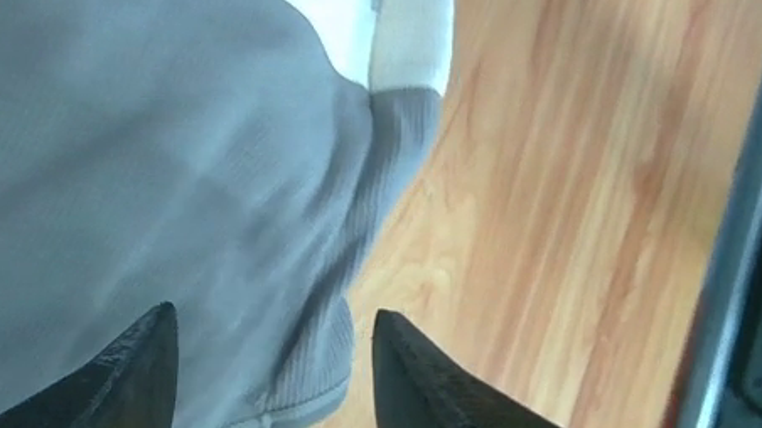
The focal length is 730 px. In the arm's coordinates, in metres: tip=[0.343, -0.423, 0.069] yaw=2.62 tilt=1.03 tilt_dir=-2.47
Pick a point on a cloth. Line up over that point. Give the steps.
Cloth: pixel (122, 130)
Spot straight below the gripper: (192, 312)
Error right in the image ≈ -0.022 m
Error up in the image ≈ 0.043 m
Image right, in the arm's axes = (cos(yaw), sin(yaw)) = (cos(2.62), sin(2.62)) = (-0.867, 0.498)
Image up, in the arm's axes = (-sin(yaw), cos(yaw)) = (-0.498, -0.867)
Move = error right × image right + error up × image up = -0.022 × (-0.867, 0.498) + 0.043 × (-0.498, -0.867) = (-0.002, -0.048) m
Goal = tip + move = (0.343, -0.423) + (-0.002, -0.048) = (0.341, -0.471) m
Distance to move = √((-0.002)² + (-0.048)²) = 0.048 m
Lined up before the move (within 0.02 m)? 0.048 ≥ 0.02, so no
